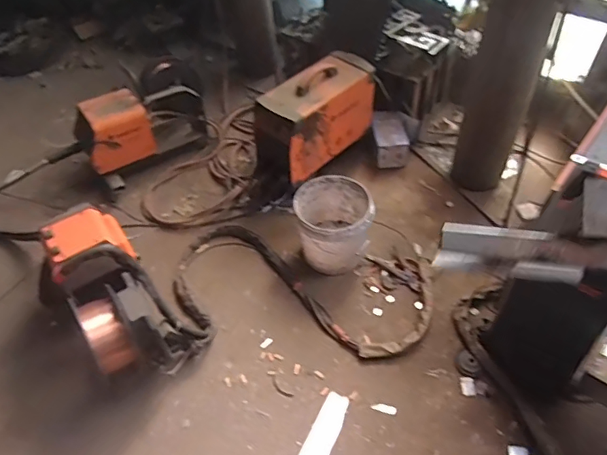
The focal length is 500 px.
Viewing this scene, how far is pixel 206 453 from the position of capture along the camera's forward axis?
4.546 ft

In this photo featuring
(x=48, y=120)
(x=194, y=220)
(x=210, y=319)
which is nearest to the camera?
(x=210, y=319)

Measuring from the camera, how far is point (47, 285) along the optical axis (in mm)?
1490

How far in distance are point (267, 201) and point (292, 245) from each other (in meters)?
0.197

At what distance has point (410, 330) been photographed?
5.225 ft

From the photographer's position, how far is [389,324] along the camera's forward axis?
1.626m

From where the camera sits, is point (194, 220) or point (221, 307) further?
point (194, 220)

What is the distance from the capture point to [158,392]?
1503mm

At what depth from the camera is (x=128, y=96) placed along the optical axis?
1998 mm

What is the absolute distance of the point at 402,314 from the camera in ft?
5.382

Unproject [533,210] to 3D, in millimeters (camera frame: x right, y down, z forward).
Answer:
(882, -67, 1923)

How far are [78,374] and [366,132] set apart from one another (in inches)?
53.88

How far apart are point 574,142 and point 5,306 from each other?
7.627ft

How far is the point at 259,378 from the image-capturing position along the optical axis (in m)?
1.533

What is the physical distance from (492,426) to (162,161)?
1.563 m

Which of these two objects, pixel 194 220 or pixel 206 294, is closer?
pixel 206 294

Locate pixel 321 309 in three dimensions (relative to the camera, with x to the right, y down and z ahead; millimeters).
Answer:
(59, 273, 1668)

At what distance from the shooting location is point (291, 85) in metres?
1.762

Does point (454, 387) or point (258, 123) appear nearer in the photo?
point (454, 387)

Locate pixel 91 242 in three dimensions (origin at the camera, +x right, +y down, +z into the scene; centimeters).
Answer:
(-63.0, 4.3, 148.1)

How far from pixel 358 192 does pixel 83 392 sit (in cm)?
108.0

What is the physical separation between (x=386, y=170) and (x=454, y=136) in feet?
1.261

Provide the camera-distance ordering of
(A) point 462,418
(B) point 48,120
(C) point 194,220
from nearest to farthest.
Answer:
(A) point 462,418 → (C) point 194,220 → (B) point 48,120
